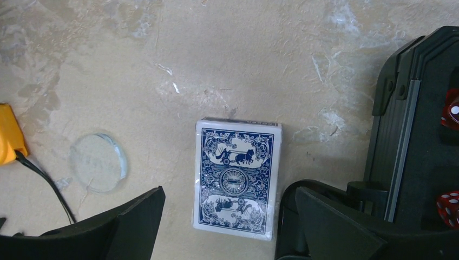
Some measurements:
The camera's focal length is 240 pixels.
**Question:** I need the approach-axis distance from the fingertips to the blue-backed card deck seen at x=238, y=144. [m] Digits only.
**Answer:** 0.041

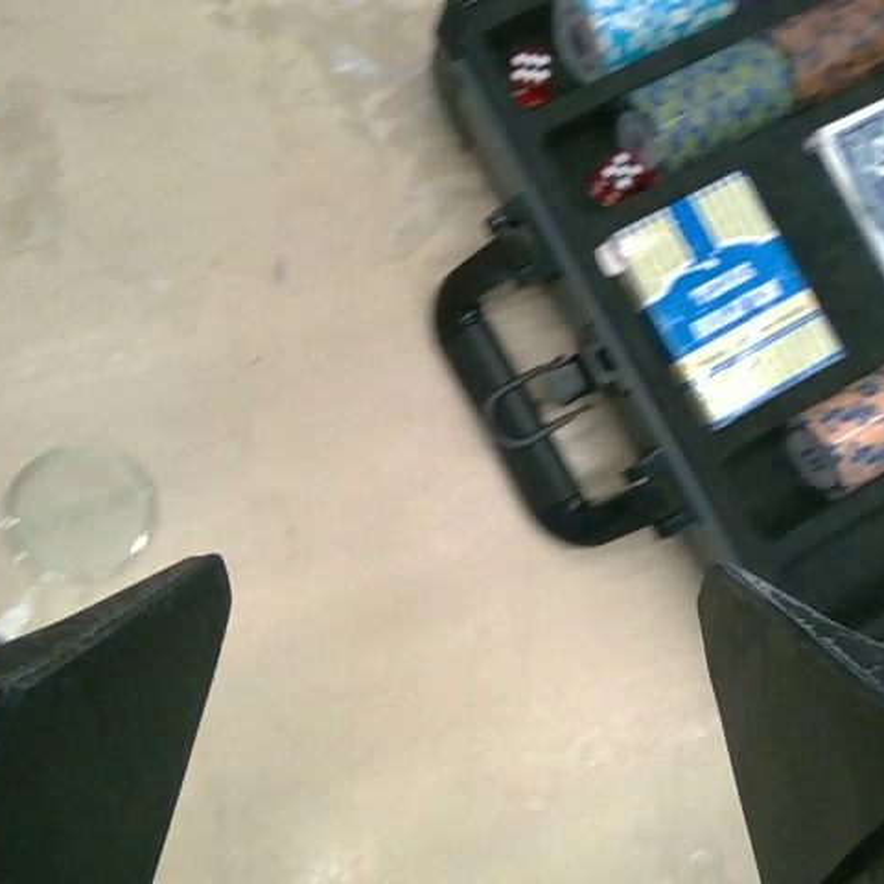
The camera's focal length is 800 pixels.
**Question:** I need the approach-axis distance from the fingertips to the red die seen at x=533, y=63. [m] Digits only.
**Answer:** 0.272

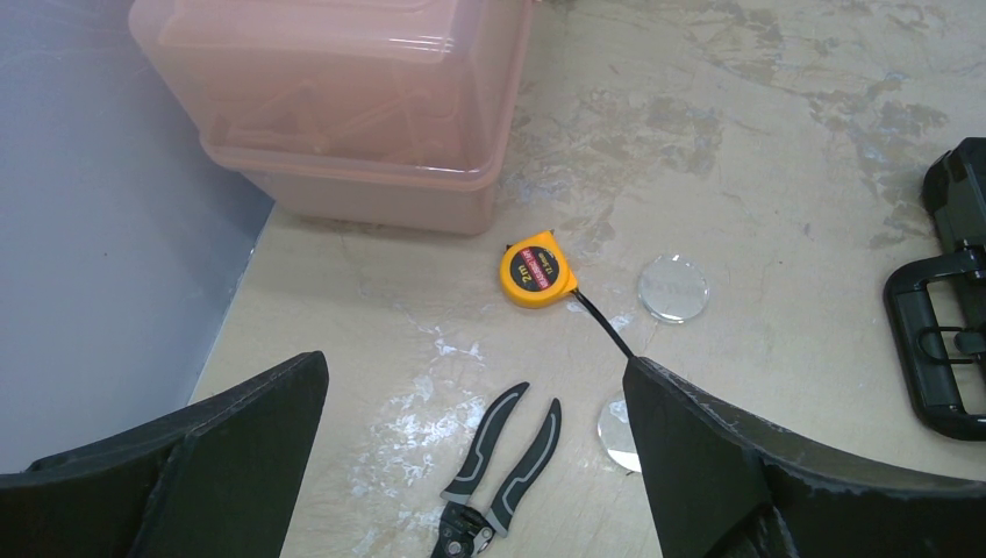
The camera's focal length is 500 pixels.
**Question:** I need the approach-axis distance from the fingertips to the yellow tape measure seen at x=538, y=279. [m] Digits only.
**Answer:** 0.195

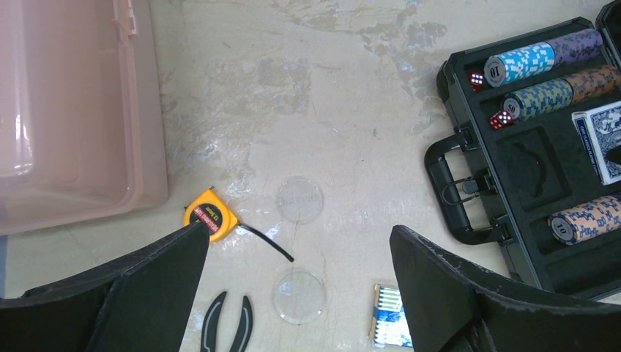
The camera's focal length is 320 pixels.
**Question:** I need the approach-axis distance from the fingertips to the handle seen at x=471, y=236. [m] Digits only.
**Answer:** 0.127

